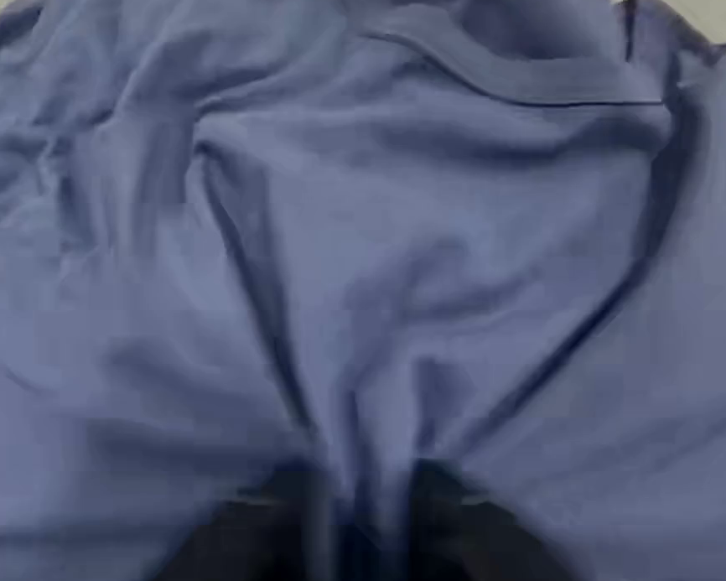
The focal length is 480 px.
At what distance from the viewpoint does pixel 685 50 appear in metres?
0.150

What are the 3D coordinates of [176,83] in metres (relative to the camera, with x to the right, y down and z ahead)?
(-0.062, -0.068, 0.141)

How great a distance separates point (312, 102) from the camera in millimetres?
141

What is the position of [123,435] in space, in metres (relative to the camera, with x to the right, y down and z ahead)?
(-0.065, 0.041, 0.118)

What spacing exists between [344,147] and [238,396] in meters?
0.076

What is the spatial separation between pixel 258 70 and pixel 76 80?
73 mm

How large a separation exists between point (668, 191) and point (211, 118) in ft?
0.494

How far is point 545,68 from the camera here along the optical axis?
14.1 centimetres

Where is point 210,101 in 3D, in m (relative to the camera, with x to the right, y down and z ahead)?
(-0.051, -0.062, 0.144)

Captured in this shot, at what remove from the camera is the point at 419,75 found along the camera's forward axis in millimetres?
144

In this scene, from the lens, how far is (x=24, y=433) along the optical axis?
11.8 centimetres

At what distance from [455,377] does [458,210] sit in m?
0.046

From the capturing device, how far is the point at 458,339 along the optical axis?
0.126 m

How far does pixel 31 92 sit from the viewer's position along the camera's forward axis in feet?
0.477

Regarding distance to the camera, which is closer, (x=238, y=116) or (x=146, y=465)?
(x=146, y=465)

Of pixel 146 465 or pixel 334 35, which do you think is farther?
pixel 334 35

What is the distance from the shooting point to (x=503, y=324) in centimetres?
12.7

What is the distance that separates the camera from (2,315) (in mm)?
125

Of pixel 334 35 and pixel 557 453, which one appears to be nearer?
pixel 557 453

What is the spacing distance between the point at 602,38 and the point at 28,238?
21.4 centimetres
